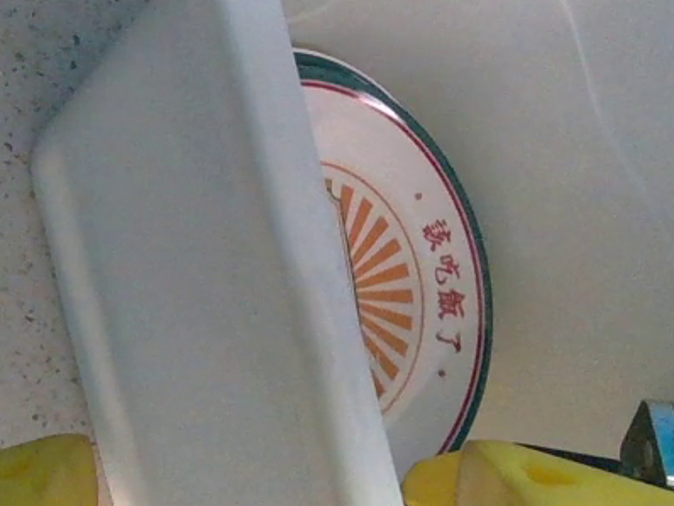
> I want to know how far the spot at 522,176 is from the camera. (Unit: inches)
12.4 in
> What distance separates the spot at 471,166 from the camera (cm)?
33.2 cm
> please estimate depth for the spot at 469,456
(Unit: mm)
91 mm
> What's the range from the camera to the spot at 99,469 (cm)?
25.2 cm
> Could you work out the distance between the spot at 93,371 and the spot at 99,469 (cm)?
4.4 cm
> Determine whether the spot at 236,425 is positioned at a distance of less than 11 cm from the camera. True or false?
false
